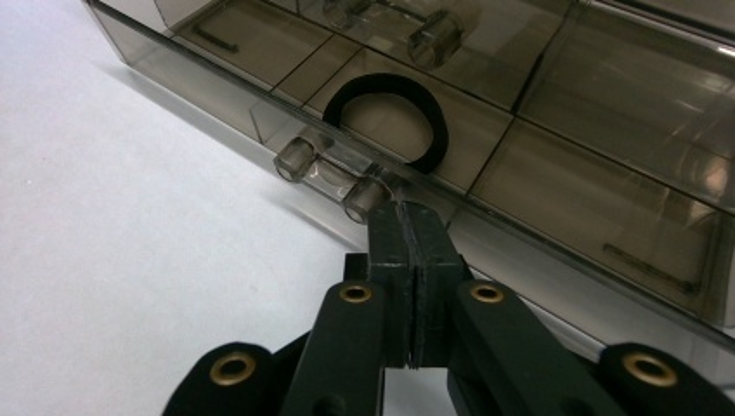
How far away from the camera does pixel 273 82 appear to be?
0.504 ft

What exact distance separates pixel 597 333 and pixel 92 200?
158 mm

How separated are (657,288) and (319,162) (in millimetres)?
108

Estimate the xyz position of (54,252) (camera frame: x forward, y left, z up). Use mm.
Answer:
(118, 99, -14)

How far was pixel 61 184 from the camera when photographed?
131 millimetres

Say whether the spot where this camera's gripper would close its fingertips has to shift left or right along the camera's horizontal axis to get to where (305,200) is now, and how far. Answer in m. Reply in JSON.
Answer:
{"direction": "left", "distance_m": 0.030}

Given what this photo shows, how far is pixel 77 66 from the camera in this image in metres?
0.160

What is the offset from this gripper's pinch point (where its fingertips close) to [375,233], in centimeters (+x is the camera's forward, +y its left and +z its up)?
(-3.0, 0.7, 0.1)

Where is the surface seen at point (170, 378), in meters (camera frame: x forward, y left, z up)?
(0.101, 0.053, -0.046)

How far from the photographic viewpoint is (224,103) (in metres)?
0.125

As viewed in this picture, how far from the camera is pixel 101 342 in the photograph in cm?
10.5

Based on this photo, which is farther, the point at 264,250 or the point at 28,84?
the point at 28,84

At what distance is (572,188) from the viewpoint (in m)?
0.131

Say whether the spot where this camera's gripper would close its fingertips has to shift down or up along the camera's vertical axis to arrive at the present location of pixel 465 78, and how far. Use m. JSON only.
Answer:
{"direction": "up", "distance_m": 0.040}

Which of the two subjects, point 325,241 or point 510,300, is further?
point 325,241

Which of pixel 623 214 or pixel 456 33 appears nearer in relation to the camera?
pixel 456 33

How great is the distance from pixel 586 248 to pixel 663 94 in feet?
0.192

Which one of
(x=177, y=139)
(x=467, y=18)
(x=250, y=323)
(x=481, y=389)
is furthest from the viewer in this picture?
(x=177, y=139)

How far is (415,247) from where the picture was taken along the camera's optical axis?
7.7 centimetres

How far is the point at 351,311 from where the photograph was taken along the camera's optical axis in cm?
6.2

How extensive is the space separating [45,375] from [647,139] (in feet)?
0.529

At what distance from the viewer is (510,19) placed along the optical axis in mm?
81

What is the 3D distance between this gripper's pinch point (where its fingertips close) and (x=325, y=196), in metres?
0.029

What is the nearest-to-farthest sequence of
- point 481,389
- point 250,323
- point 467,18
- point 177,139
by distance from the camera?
point 481,389
point 467,18
point 250,323
point 177,139

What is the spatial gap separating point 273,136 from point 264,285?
0.153 feet

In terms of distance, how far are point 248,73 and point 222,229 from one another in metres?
0.072

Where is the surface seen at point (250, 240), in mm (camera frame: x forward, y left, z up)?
(121, 38, -11)
